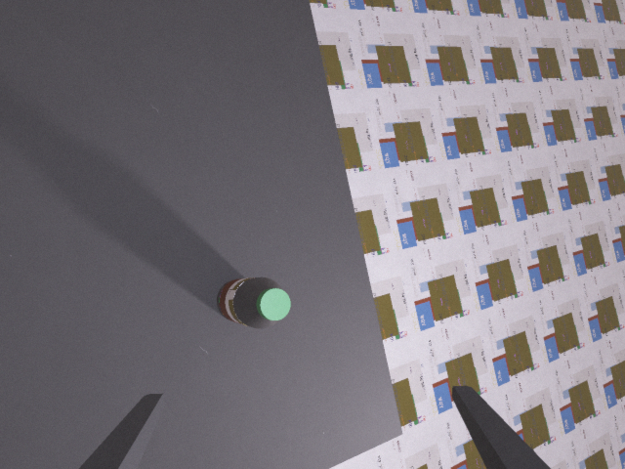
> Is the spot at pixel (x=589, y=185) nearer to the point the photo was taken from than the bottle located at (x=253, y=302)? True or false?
False.
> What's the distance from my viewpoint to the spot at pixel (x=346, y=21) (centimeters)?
164.4 cm.
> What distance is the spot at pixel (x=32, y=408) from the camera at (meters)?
0.433 m.
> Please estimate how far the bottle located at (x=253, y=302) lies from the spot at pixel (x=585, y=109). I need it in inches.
95.6 in.
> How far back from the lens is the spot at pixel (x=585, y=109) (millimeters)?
2197 mm.
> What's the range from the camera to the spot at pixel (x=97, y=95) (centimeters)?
49.2 cm.
